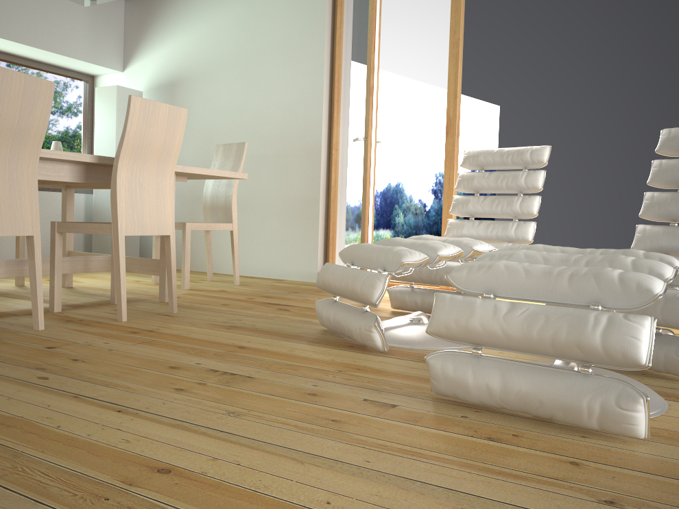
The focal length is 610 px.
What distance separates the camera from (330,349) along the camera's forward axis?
2335 millimetres

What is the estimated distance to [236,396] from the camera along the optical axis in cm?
169

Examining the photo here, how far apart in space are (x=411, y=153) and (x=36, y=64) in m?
21.3

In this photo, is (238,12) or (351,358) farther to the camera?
(238,12)

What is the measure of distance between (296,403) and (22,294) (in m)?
2.54

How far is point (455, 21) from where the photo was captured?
164 inches

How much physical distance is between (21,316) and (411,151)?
23763 mm

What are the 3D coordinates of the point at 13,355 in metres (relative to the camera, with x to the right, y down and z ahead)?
(-1.11, 0.34, 2.07)

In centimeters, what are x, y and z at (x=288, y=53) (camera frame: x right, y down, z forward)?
(-40, -157, 471)

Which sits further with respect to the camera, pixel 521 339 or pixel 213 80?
pixel 213 80

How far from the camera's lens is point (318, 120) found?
4.59m

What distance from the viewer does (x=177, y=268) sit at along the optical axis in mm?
5359

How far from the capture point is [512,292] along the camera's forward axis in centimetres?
166

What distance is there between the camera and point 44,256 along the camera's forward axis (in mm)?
5047

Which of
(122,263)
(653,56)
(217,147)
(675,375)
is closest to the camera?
(675,375)

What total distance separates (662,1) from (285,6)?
2.64 meters

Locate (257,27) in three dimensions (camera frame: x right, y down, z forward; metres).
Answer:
(-0.66, -1.82, 4.84)

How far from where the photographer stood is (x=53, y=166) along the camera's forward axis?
2.77 m

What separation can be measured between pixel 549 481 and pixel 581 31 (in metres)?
3.38

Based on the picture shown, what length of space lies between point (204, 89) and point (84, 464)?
4375 millimetres

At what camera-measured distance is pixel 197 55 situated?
5160 millimetres

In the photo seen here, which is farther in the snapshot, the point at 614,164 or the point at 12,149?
the point at 614,164

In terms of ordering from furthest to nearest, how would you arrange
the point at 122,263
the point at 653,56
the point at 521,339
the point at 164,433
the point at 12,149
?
the point at 653,56, the point at 122,263, the point at 12,149, the point at 521,339, the point at 164,433
